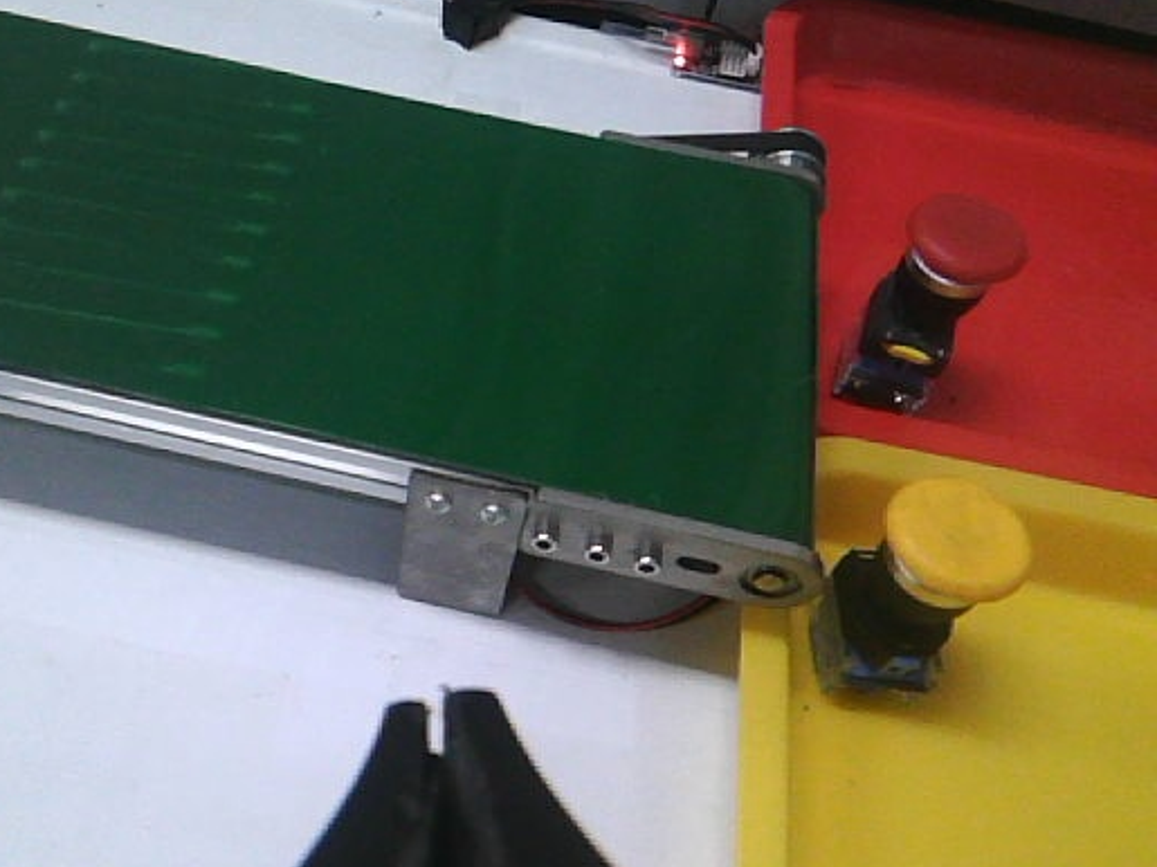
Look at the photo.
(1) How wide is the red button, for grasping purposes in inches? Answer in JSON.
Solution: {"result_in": 1.4}
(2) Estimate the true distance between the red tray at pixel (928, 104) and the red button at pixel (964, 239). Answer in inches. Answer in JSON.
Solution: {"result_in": 7.6}
